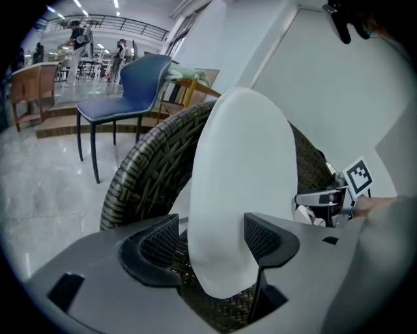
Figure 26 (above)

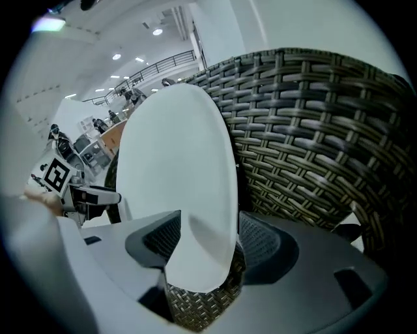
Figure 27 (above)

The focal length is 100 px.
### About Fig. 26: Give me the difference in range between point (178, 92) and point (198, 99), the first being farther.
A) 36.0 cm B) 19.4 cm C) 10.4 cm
B) 19.4 cm

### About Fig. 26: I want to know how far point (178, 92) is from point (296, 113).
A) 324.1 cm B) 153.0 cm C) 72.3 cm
B) 153.0 cm

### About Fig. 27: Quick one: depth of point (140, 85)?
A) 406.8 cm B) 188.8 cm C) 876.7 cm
A) 406.8 cm

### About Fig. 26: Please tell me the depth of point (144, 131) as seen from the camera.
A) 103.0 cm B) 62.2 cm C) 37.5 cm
A) 103.0 cm

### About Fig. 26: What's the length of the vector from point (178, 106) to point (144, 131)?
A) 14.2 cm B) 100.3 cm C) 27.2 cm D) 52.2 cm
D) 52.2 cm

